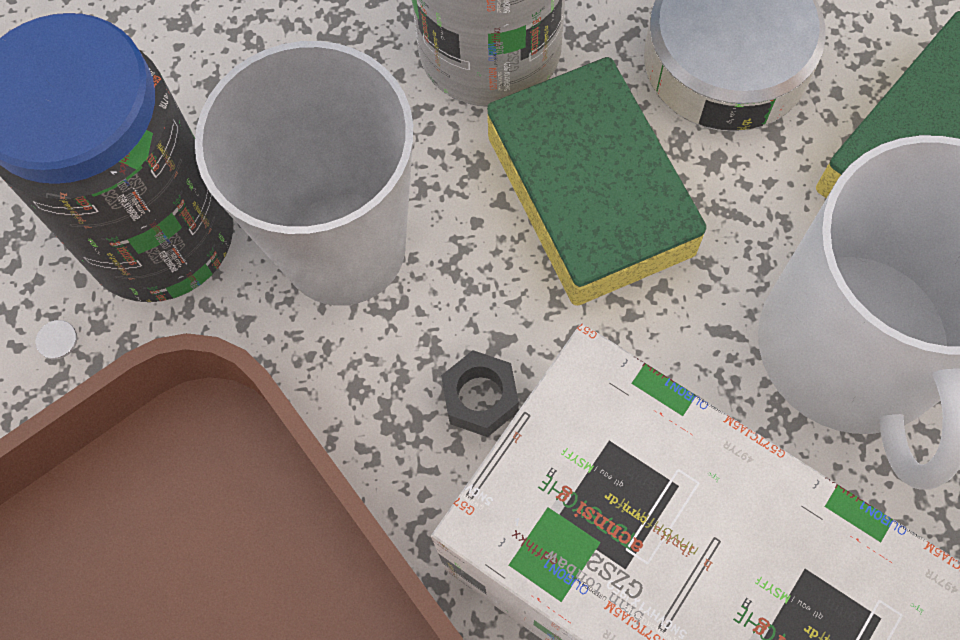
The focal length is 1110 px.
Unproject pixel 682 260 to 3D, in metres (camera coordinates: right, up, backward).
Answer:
(0.097, 0.028, -0.528)

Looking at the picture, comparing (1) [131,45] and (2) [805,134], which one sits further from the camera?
(2) [805,134]

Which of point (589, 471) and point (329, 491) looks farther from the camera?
point (329, 491)

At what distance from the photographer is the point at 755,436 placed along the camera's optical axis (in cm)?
40.4

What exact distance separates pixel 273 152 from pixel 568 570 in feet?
0.757

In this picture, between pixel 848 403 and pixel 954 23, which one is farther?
pixel 954 23

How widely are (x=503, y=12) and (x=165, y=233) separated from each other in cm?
17.5

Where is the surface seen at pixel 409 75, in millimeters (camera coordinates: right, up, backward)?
(-36, 126, -572)

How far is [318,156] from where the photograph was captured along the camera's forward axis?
51.5 cm

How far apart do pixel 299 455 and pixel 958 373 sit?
277mm

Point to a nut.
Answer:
[474,370]

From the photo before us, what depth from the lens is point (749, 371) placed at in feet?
1.682

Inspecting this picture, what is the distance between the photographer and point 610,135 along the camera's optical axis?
522 millimetres

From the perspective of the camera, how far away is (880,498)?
0.491 metres

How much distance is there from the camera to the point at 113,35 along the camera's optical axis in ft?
1.390

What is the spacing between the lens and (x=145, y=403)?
1.676ft

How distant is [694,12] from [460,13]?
124mm

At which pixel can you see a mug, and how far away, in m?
[897, 284], 0.521 m

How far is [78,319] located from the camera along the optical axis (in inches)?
20.87
